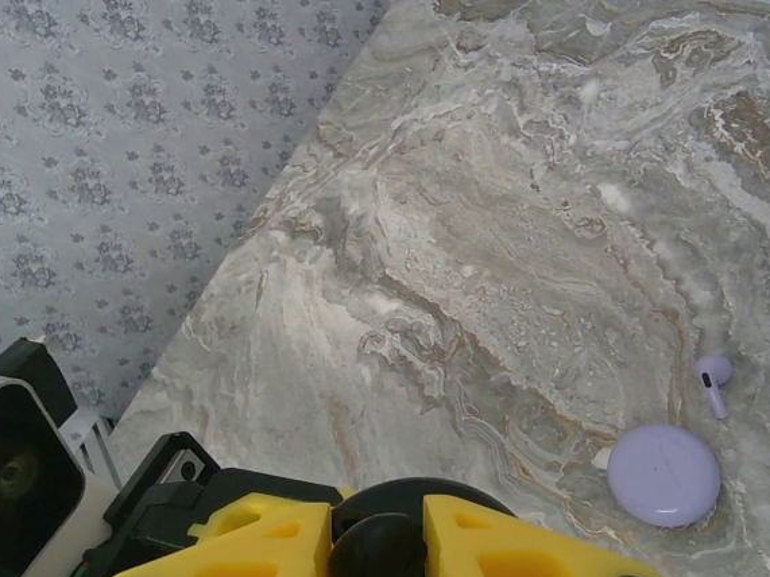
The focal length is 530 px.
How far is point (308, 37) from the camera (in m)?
0.688
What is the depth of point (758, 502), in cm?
24.1
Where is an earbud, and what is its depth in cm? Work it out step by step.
Position in the image: (712, 367)
Edge pixels: (714, 356), (714, 414)
Span in the image = 414 - 356 = 58 px
Real span: about 3.0 cm
Depth = focal length * real span / span in the image = 530 * 3.0 / 58 = 27.4 cm
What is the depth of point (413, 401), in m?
0.389
